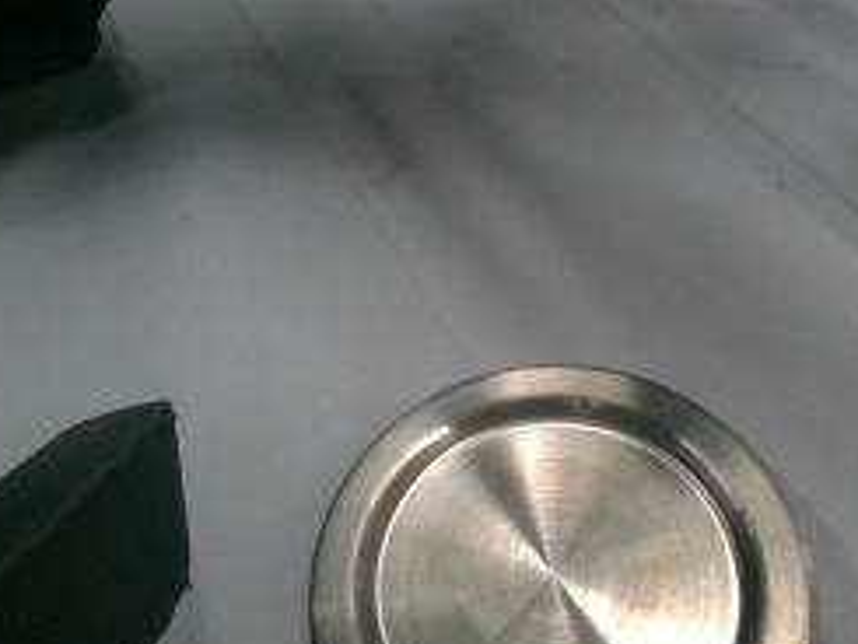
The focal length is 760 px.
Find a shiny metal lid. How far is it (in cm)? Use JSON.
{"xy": [562, 593], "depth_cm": 10.9}
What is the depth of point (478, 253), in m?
0.172
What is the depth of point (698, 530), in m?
0.111
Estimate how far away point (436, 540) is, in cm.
11.5
